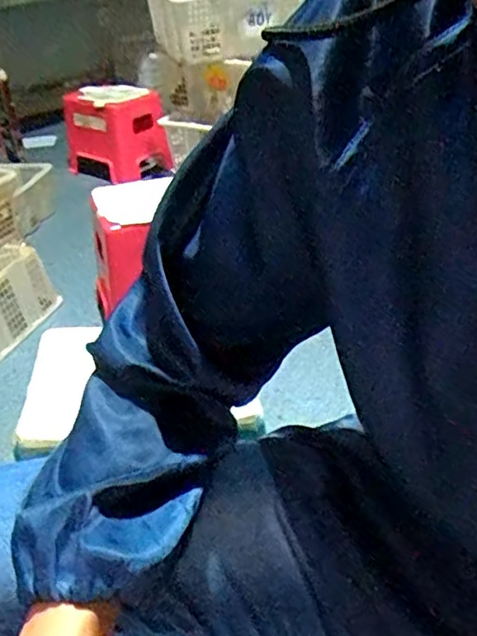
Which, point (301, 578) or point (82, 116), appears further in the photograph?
point (82, 116)

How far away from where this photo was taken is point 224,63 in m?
1.59

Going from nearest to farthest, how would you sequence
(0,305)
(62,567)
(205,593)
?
1. (62,567)
2. (205,593)
3. (0,305)

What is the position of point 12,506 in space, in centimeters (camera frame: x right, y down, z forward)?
(-14.3, 12.0, 37.0)

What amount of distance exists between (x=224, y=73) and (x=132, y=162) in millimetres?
632

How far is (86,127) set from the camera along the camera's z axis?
78.28 inches

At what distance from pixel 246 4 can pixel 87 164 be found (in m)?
0.98

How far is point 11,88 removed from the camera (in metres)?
2.46

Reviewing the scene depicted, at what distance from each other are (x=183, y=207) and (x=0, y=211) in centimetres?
118.1

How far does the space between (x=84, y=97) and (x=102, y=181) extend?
38.0 cm

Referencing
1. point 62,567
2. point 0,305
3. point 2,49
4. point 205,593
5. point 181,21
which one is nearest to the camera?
point 62,567

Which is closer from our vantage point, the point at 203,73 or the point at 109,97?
the point at 203,73

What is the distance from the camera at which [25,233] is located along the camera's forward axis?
1752 mm

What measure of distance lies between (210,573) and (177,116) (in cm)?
153.0

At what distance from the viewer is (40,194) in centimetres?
186.4

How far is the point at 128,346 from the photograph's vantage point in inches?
15.05

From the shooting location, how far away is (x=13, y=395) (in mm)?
1203

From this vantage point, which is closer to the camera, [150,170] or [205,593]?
[205,593]

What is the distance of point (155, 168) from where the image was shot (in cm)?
215.2

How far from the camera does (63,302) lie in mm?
1452

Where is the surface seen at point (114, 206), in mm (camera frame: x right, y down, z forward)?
(-289, -258, 1352)

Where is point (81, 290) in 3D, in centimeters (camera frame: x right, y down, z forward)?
(-40.2, -7.1, 148.9)

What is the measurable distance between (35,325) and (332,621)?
44.65 inches
